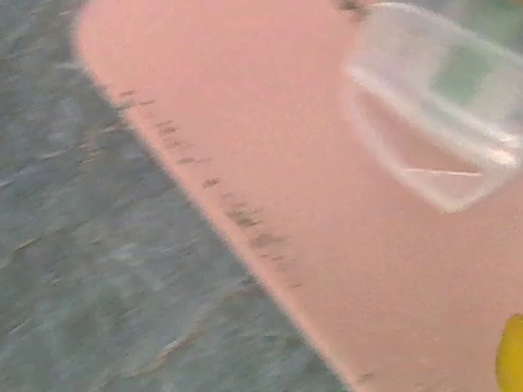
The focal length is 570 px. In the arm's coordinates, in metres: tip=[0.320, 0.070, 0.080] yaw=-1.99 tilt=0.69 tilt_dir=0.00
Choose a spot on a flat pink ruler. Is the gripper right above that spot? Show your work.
Flat pink ruler: at (237, 163)
Spot straight below the gripper: (296, 309)
Gap right in the picture ~ -0.014 m
Gap up in the picture ~ 0.033 m
Picture right, in the arm's axes = (cos(yaw), sin(yaw)) = (cos(-1.99), sin(-1.99)) = (-0.407, -0.913)
Picture up, in the arm's axes = (-sin(yaw), cos(yaw)) = (0.913, -0.407)
Move = gap right * picture right + gap up * picture up = -0.014 * (-0.407, -0.913) + 0.033 * (0.913, -0.407) = (0.036, -0.001) m
Goal = tip + move = (0.320, 0.070) + (0.036, -0.001) = (0.356, 0.069) m
Distance to move = sqrt(0.036**2 + (-0.001)**2) = 0.036 m
Lined up (within 0.02 m)? 0.036 >= 0.02, so no
